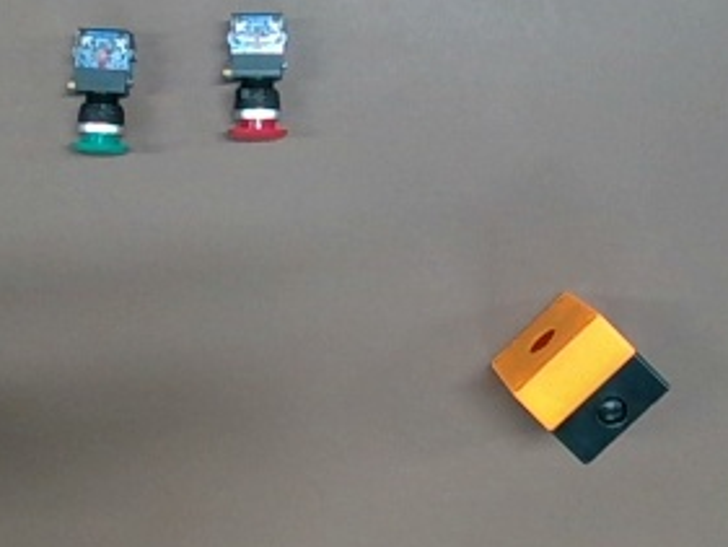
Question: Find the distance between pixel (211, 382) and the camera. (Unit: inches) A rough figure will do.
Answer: About 27 inches

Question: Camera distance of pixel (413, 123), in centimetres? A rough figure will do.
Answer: About 66 centimetres

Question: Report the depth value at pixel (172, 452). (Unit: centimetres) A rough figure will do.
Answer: About 69 centimetres

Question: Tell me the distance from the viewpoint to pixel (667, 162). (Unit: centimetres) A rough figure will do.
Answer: About 68 centimetres

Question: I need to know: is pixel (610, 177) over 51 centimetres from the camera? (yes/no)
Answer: Yes

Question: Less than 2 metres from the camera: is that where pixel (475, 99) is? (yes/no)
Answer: Yes

